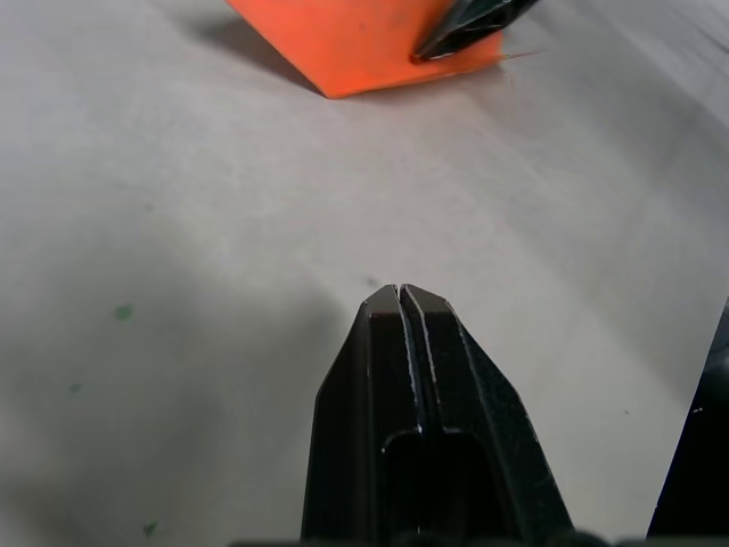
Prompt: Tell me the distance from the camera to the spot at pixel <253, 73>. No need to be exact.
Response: 6 in

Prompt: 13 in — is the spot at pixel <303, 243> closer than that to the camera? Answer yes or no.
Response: yes

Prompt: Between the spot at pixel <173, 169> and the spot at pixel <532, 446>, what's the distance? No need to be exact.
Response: 5 in

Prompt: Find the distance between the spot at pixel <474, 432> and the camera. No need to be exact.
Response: 2 in

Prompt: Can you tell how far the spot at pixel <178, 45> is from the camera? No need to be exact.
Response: 6 in

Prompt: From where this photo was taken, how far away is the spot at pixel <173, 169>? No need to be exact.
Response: 5 in

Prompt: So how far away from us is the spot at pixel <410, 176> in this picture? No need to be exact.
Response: 7 in

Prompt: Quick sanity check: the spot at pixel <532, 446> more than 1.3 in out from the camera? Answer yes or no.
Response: yes

